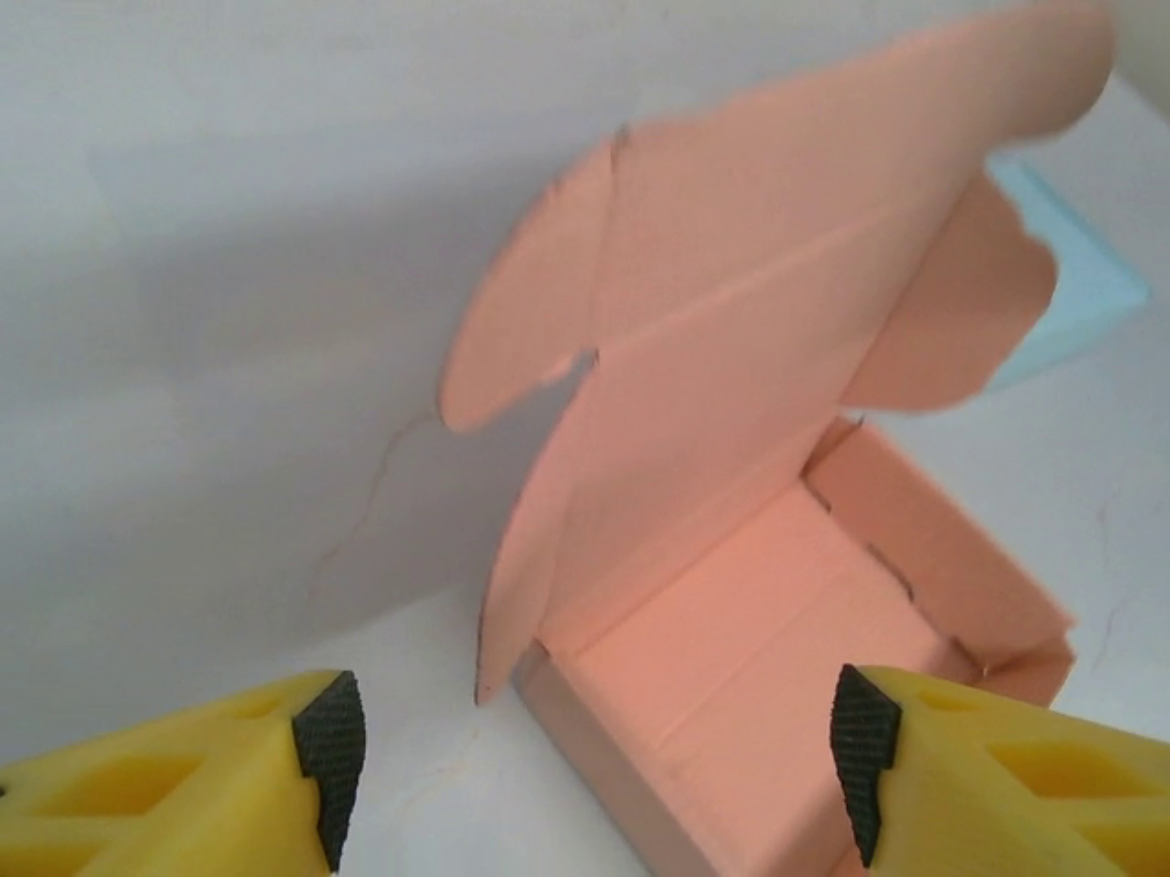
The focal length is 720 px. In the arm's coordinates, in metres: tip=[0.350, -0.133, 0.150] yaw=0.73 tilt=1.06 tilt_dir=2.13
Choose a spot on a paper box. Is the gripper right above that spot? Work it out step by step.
Paper box: pixel (787, 256)
Where the gripper would land: (466, 817)
Gap right in the picture ≈ 0.040 m
Gap up in the picture ≈ 0.089 m
Picture right, in the arm's axes = (cos(yaw), sin(yaw)) = (cos(0.73), sin(0.73)) = (0.745, 0.667)
Picture up, in the arm's axes = (-sin(yaw), cos(yaw)) = (-0.667, 0.745)
Move = gap right × picture right + gap up × picture up = 0.040 × (0.745, 0.667) + 0.089 × (-0.667, 0.745) = (-0.030, 0.093) m
New position = tip + move = (0.350, -0.133) + (-0.030, 0.093) = (0.320, -0.040) m
Length of the move = √((-0.030)² + 0.093²) = 0.098 m
Lined up (within 0.02 m)? 0.098 ≥ 0.02, so no
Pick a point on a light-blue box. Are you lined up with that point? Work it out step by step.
Light-blue box: pixel (1103, 291)
Where the gripper would land: (466, 817)
Gap right in the picture ≈ 0.286 m
Gap up in the picture ≈ 0.231 m
Picture right, in the arm's axes = (cos(yaw), sin(yaw)) = (cos(0.73), sin(0.73)) = (0.745, 0.667)
Picture up, in the arm's axes = (-sin(yaw), cos(yaw)) = (-0.667, 0.745)
Move = gap right × picture right + gap up × picture up = 0.286 × (0.745, 0.667) + 0.231 × (-0.667, 0.745) = (0.059, 0.363) m
New position = tip + move = (0.350, -0.133) + (0.059, 0.363) = (0.409, 0.230) m
Length of the move = √(0.059² + 0.363²) = 0.368 m
Lined up (within 0.02 m)? 0.368 ≥ 0.02, so no
